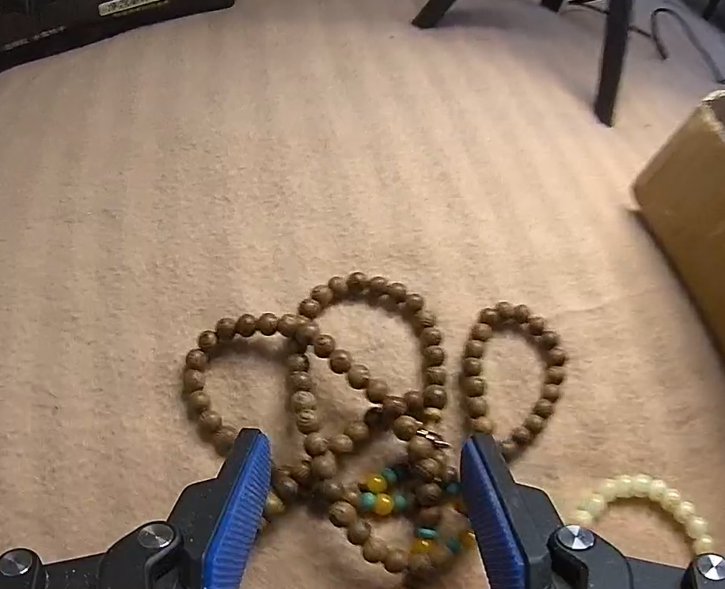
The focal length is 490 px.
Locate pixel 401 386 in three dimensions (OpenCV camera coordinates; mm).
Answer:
(12, 27, 144)

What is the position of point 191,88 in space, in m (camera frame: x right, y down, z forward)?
(-0.078, -0.096, 0.201)

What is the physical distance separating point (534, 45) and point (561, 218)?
0.148m

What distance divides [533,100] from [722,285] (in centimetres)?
13.4

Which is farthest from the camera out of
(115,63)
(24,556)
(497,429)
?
(115,63)

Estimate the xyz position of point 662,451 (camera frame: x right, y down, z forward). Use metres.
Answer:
(0.106, 0.054, 0.142)

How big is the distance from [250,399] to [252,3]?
9.13 inches

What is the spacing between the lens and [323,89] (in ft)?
0.684

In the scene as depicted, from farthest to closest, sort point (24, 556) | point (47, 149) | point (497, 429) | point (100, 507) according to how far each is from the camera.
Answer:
1. point (47, 149)
2. point (497, 429)
3. point (100, 507)
4. point (24, 556)

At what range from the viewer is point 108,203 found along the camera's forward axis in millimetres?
164

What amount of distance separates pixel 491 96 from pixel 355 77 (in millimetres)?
68

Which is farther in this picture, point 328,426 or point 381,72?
point 381,72

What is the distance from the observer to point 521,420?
5.63 inches

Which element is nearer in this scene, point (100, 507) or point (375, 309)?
point (100, 507)

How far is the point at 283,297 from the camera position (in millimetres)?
154

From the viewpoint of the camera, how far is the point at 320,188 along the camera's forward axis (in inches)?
7.01

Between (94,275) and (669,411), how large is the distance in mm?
211

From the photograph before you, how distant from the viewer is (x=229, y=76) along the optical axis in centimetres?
20.7

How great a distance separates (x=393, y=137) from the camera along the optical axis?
0.197 m

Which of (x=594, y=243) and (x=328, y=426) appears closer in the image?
(x=328, y=426)

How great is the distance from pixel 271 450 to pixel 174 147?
4.97 inches

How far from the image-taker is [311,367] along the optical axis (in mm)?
143

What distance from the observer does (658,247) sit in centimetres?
19.0
